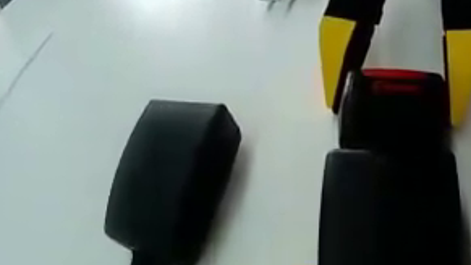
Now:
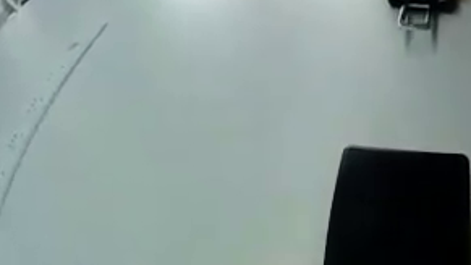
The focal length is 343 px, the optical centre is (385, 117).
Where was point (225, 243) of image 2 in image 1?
[94, 173]
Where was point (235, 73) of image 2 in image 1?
[130, 59]
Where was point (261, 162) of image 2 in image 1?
[128, 118]
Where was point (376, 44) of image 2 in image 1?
[232, 29]
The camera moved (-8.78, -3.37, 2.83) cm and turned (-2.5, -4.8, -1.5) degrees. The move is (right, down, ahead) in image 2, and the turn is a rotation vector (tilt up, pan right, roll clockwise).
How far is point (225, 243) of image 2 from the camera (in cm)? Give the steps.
Same point in image 1: (94, 173)
Lens distortion: too large to triangulate
Depth by eye ≈ 13.2 cm
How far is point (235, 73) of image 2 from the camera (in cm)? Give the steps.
Same point in image 1: (130, 59)
Lens distortion: too large to triangulate
Depth by eye ≈ 20.0 cm
